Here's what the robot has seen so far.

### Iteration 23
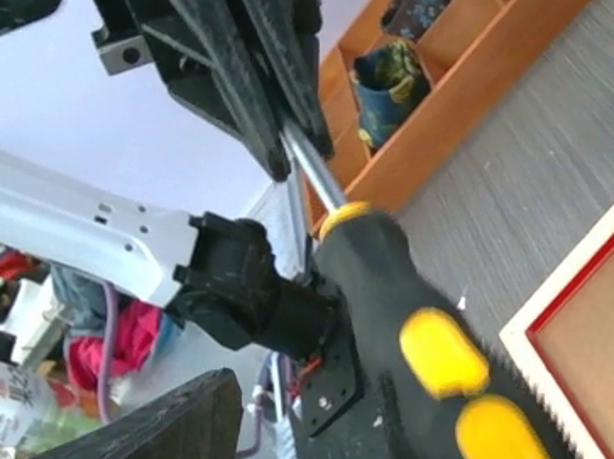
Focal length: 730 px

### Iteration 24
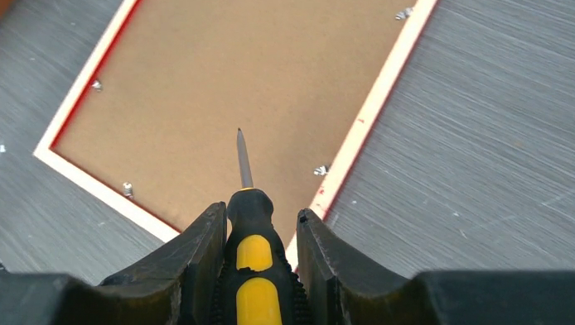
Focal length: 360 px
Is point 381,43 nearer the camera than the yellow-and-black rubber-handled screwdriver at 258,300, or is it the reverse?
yellow-and-black rubber-handled screwdriver at 258,300
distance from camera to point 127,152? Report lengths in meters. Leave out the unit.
0.389
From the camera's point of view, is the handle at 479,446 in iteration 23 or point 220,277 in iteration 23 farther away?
point 220,277 in iteration 23
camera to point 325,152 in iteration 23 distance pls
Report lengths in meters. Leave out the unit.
0.211
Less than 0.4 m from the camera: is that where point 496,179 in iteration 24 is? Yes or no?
Yes.
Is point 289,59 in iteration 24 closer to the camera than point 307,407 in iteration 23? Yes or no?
Yes.
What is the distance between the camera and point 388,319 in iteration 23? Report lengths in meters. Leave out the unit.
0.134
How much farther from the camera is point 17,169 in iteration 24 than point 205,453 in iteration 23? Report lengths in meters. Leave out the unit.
0.295
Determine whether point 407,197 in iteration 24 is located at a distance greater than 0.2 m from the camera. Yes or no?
Yes.
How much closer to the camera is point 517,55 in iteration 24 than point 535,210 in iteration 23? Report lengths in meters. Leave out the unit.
0.162
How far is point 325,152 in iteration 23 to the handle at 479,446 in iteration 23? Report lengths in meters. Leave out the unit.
0.120
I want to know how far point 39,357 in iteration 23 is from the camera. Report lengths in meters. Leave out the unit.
1.512
